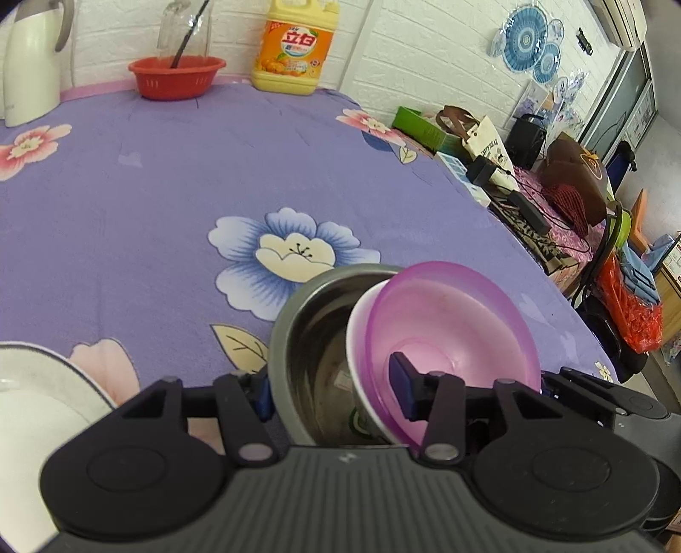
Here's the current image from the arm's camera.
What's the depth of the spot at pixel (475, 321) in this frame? Approximately 16.2 centimetres
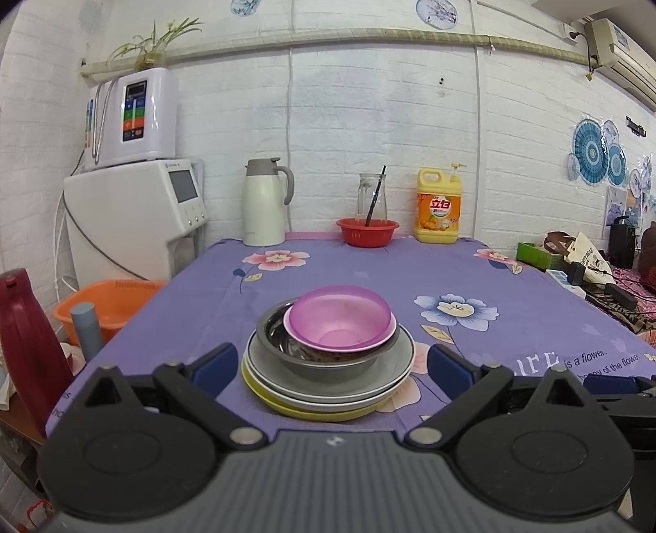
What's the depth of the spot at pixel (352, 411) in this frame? Approximately 24.6 centimetres
